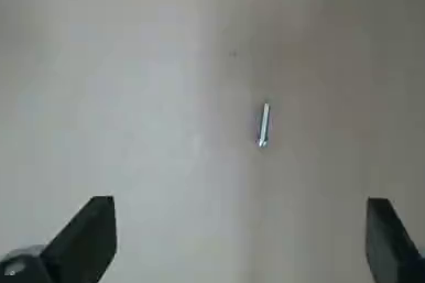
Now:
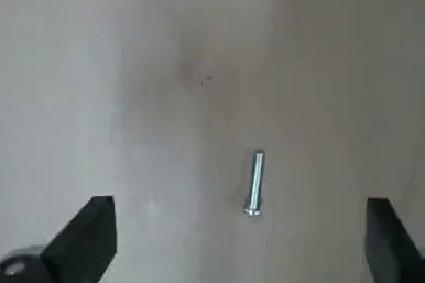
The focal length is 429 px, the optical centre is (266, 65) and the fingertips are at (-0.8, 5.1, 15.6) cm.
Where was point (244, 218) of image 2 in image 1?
[257, 150]
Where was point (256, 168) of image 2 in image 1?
[265, 114]
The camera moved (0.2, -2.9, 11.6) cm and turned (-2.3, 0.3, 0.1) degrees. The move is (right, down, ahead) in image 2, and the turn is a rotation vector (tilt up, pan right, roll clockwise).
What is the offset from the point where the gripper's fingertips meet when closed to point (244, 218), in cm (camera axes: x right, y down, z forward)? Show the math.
In image 1: (257, 150)
Lens distortion: small
Without the rotation = (257, 150) rotated by (2.3, -0.3, -0.1) degrees = (255, 132)
Parallax in y = 132 − 218 = -86 px
Pixels from centre = 132 − 65 = 67 px
Depth = (focal length × move down − pixels from centre × move ahead) ÷ parallax = (429 × (-2.9) − 67 × 11.6) ÷ (-86) = (-1244.1 − 777.2) ÷ (-86) = -2021.3 ÷ (-86) = 23.5 cm
Right of the camera = (x − centre x) × depth ÷ focal length = (244 − 266) × 23.5 ÷ 429 = -1.2 cm
Down from the camera = (y − centre y) × depth ÷ focal length = (218 − 65) × 23.5 ÷ 429 = 8.4 cm
Offset = (right, down, depth) − fingertips = (-1.2, 8.4, 23.5) − (-0.8, 5.1, 15.6) = (-0.4, 3.3, 7.9) cm
Is that point where the fingertips would close? no
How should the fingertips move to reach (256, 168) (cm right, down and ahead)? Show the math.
In image 1: (265, 114)
Lens distortion: small
Without the rotation = (265, 114) rotated by (2.3, -0.3, -0.1) degrees = (263, 97)
Parallax in y = 97 − 168 = -71 px
Pixels from centre = 97 − 65 = 32 px
Depth = (focal length × move down − pixels from centre × move ahead) ÷ parallax = (429 × (-2.9) − 32 × 11.6) ÷ (-71) = (-1244.1 − 371.2) ÷ (-71) = -1615.3 ÷ (-71) = 22.8 cm
Right of the camera = (x − centre x) × depth ÷ focal length = (256 − 266) × 22.8 ÷ 429 = -0.5 cm
Down from the camera = (y − centre y) × depth ÷ focal length = (168 − 65) × 22.8 ÷ 429 = 5.5 cm
Offset = (right, down, depth) − fingertips = (-0.5, 5.5, 22.8) − (-0.8, 5.1, 15.6) = (0.3, 0.4, 7.2) cm
Is that point where the fingertips would close? no
